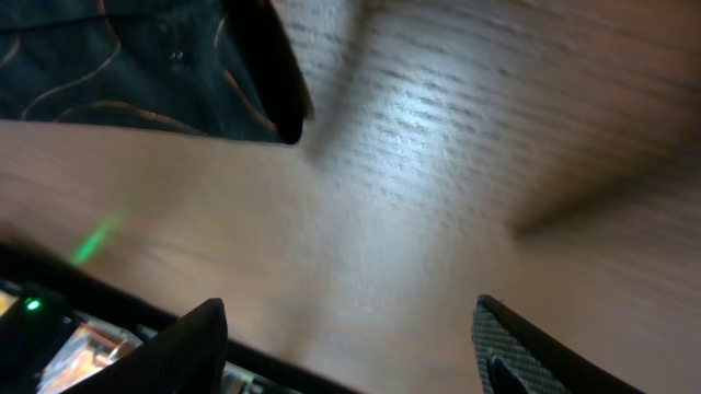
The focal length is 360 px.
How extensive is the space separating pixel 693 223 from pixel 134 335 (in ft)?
1.371

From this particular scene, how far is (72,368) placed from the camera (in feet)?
1.200

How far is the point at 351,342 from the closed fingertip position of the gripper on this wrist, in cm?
13.5

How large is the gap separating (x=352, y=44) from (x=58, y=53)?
0.085 m

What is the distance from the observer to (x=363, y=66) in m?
0.074

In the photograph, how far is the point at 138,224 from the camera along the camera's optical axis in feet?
0.622

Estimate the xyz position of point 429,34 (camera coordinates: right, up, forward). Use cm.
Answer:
(1.5, 2.9, 6.4)

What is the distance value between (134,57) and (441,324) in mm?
148

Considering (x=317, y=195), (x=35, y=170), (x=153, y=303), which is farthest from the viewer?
(x=153, y=303)

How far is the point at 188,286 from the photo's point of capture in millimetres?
246

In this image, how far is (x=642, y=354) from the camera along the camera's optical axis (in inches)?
4.71

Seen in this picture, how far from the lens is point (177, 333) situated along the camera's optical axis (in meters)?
0.072

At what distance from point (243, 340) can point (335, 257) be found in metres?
0.233

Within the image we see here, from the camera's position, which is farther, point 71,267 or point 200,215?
point 71,267

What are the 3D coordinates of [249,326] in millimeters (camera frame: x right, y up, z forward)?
(-76, -103, 276)

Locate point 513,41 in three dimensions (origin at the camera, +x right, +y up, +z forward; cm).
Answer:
(2.8, 2.6, 6.0)

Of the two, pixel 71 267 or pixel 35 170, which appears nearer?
pixel 35 170

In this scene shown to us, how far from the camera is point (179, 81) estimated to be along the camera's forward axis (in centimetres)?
8.5

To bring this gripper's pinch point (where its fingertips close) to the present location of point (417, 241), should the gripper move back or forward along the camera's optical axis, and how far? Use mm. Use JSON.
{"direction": "forward", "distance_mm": 19}

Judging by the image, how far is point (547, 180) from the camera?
0.260ft

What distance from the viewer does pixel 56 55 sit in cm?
9.8

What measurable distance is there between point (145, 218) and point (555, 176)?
180 mm

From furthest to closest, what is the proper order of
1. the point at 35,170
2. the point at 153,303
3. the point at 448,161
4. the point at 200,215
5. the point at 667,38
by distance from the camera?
the point at 153,303 > the point at 35,170 > the point at 200,215 > the point at 448,161 > the point at 667,38

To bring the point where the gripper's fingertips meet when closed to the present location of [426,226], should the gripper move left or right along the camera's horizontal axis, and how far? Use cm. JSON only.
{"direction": "right", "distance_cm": 2.4}

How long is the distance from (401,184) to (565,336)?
0.295ft

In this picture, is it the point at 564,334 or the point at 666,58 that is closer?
the point at 666,58

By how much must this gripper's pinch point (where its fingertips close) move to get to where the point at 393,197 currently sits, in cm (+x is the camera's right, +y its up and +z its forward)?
(1.3, 3.4, 0.7)
